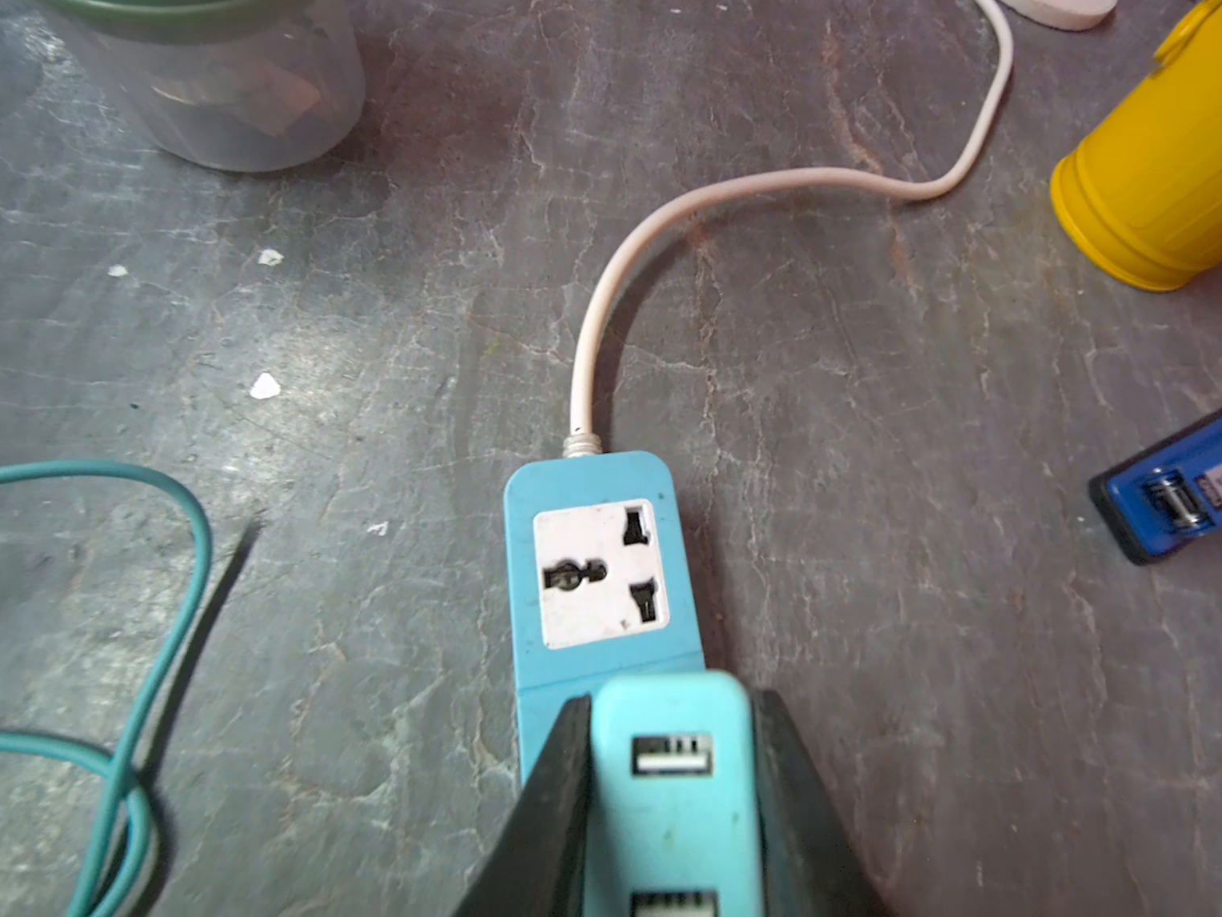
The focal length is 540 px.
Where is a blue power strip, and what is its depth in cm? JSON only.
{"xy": [561, 671], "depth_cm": 13.4}
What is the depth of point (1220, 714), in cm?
20.4
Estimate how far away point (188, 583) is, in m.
0.15
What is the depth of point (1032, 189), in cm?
30.1
